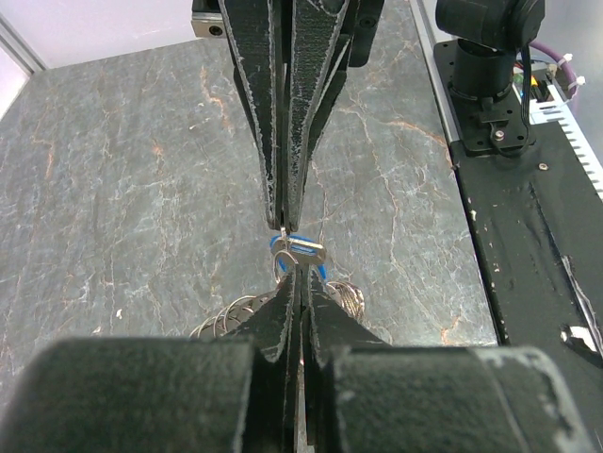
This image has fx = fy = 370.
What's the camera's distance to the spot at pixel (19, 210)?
Roughly 48.9 cm
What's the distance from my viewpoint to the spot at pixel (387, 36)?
Roughly 53.6 cm
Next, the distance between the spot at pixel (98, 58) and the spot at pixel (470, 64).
Roughly 64.5 cm
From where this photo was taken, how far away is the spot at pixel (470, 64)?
Roughly 38.3 cm
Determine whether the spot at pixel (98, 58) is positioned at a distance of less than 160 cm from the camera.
Yes
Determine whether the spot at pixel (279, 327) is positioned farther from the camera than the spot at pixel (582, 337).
No
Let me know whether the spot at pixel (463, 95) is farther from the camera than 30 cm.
Yes
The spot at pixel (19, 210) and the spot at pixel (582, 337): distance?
Roughly 63.9 cm
